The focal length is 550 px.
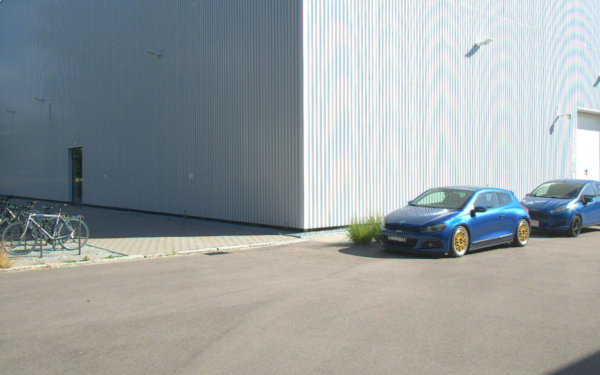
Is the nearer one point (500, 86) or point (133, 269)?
point (133, 269)

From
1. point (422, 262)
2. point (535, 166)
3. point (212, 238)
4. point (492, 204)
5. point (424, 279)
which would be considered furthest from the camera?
point (535, 166)

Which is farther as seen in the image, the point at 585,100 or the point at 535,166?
the point at 585,100

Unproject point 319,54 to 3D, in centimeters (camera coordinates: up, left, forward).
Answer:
(348, -53, 1503)

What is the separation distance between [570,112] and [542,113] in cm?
248

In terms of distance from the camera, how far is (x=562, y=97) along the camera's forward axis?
2397 cm

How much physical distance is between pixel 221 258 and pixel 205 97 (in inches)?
355

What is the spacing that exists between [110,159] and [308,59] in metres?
14.3

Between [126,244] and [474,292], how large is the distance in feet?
28.9

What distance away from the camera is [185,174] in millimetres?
19944

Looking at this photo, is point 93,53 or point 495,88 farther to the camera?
point 93,53

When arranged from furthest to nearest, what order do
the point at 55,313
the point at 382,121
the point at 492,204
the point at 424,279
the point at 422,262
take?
the point at 382,121
the point at 492,204
the point at 422,262
the point at 424,279
the point at 55,313

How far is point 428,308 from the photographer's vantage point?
6660 mm

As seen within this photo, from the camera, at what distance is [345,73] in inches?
616

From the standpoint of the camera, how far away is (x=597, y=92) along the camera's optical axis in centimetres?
2630

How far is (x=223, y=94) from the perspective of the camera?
17.8 metres

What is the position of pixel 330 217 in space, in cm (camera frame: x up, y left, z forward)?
(-81, -84, 1535)

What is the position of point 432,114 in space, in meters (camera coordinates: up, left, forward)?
(2.32, -4.41, 18.23)

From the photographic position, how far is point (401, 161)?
17255mm

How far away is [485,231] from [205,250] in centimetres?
605

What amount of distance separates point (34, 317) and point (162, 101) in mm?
16021

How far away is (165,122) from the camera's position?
831 inches

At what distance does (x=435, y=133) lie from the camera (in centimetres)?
1835
